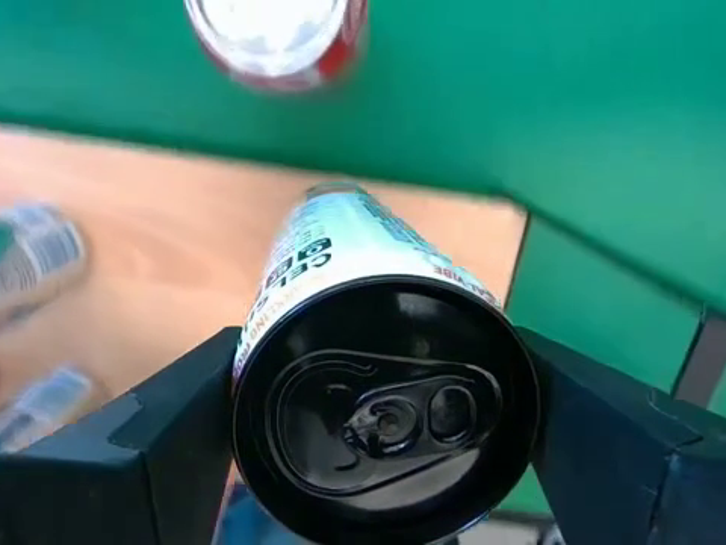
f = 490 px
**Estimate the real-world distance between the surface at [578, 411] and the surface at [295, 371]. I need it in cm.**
About 4.7 cm apart.

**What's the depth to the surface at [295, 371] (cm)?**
Approximately 8.0 cm.

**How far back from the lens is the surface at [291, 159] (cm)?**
Close to 28.5 cm.

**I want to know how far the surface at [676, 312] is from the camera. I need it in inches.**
About 12.1 in.

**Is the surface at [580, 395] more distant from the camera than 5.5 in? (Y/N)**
N

